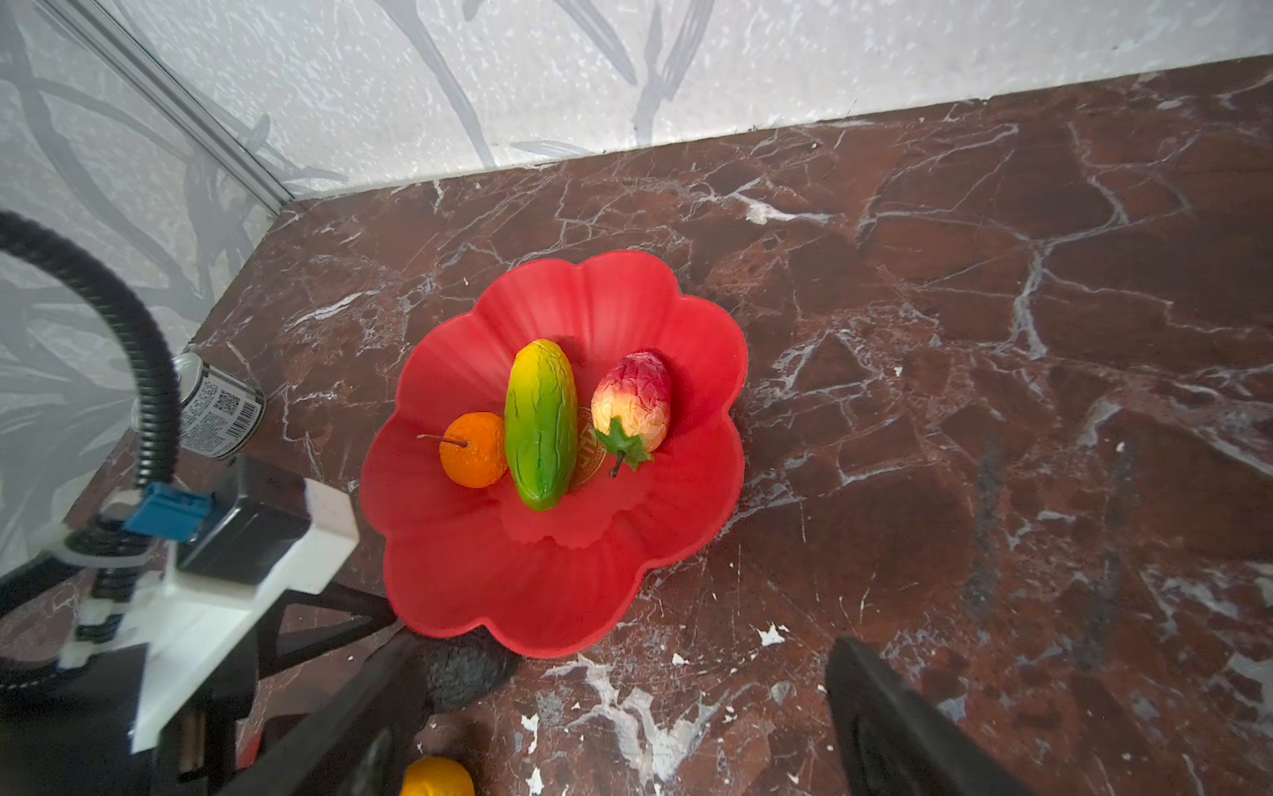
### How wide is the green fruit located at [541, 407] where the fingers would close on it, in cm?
4.5

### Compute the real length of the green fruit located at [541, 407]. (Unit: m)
0.111

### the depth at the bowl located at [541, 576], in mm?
272

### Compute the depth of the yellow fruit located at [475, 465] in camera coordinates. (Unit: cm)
30.4

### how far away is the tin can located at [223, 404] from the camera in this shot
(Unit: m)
0.413

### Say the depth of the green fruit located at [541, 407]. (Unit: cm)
28.6

